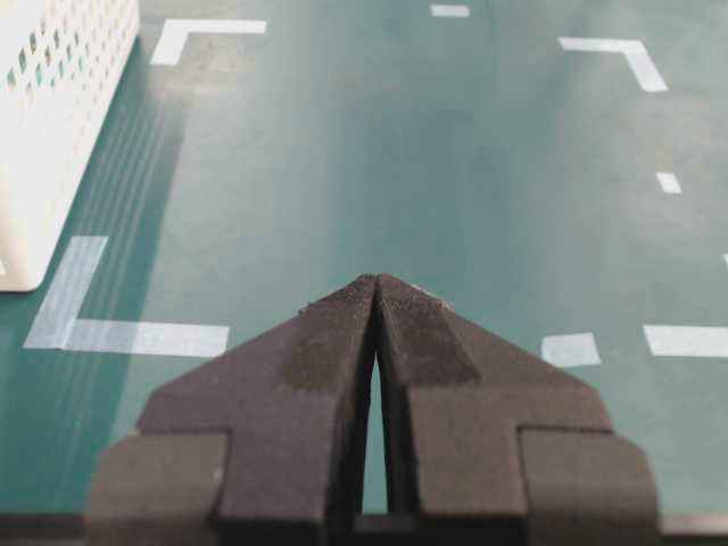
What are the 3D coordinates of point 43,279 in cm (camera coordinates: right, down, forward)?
(-15.5, 0.6, 36.4)

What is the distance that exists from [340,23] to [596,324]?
0.340m

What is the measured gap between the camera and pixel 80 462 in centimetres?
29.4

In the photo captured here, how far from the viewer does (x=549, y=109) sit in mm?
504

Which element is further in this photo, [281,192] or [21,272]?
[281,192]

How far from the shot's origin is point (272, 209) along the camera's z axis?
41.3 cm

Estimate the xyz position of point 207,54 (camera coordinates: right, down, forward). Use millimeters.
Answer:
(-106, -158, 534)

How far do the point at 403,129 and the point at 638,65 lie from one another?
0.213 meters

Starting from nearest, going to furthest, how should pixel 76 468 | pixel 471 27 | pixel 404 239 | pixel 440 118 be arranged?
pixel 76 468 < pixel 404 239 < pixel 440 118 < pixel 471 27

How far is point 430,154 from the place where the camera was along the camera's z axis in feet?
1.506

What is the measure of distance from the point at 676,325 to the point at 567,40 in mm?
303

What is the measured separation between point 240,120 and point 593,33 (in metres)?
0.310

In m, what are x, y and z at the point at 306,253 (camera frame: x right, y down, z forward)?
(-0.024, -0.008, 0.389)

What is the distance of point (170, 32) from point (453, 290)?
0.327m

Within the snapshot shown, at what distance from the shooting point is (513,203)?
1.405 ft

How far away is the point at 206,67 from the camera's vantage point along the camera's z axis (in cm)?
52.0

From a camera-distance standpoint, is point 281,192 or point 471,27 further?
point 471,27

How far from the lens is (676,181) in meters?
0.452

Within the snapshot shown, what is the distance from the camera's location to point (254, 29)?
0.566m

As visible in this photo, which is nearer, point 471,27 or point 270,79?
point 270,79

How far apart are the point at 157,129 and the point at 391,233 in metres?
0.173

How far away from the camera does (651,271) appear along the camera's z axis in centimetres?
39.2

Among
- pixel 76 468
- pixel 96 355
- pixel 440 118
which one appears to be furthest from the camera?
pixel 440 118
